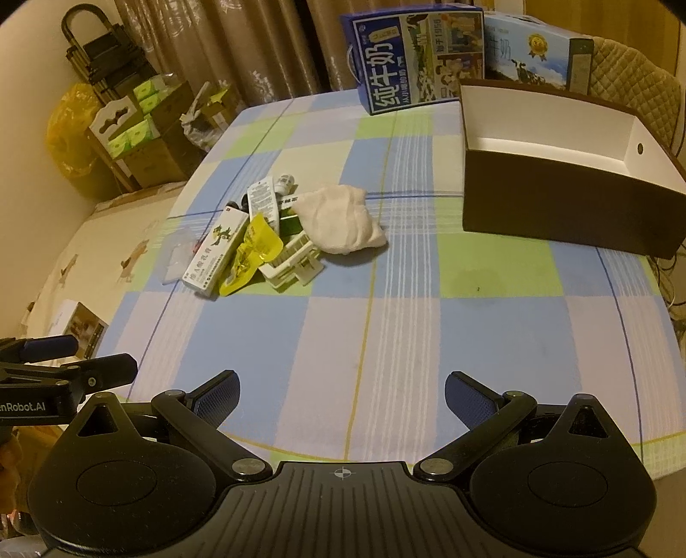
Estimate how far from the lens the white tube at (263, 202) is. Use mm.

429 mm

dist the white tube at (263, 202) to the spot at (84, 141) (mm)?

1421 mm

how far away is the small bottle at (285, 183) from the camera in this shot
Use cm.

48.0 cm

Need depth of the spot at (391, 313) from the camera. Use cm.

33.7 cm

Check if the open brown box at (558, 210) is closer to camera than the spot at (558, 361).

no

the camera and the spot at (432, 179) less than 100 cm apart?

yes

